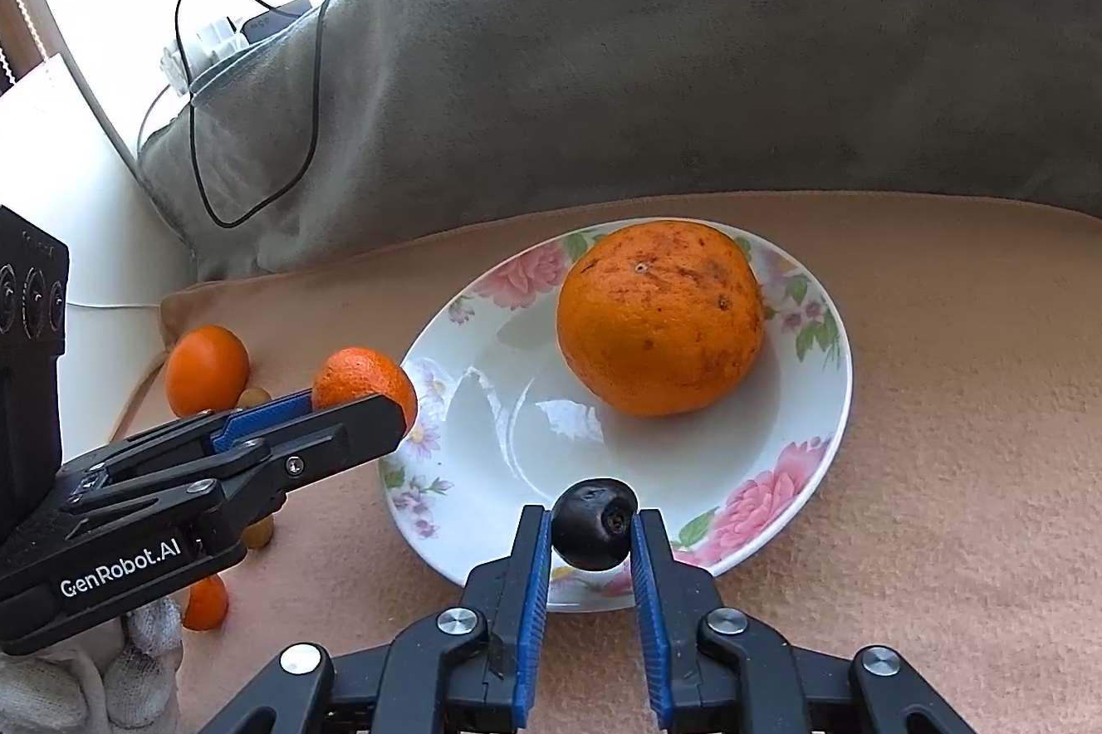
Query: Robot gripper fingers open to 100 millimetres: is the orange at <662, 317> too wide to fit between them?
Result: no
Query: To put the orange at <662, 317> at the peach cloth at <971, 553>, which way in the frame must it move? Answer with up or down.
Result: down
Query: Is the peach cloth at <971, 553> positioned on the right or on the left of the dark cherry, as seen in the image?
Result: right
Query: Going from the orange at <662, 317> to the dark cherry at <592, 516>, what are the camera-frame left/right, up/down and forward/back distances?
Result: left: 22 millimetres, down: 52 millimetres, back: 36 millimetres
